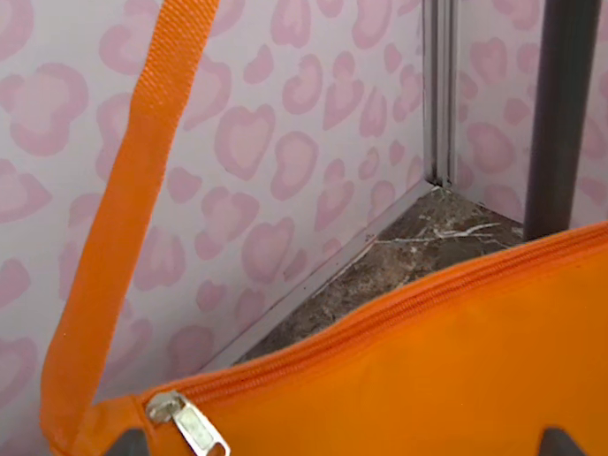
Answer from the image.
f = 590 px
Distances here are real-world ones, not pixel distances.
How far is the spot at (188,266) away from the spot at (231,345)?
approx 0.111 meters
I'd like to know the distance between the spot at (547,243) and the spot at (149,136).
~0.185 meters
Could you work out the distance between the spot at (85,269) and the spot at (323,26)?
Best guess: 0.465 meters.
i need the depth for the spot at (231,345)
About 0.651 meters.
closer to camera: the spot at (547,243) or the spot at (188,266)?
Pretty sure it's the spot at (547,243).
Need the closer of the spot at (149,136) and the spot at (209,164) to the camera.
The spot at (149,136) is closer.
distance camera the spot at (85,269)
0.168 meters.
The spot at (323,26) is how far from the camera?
Depth: 0.580 meters.
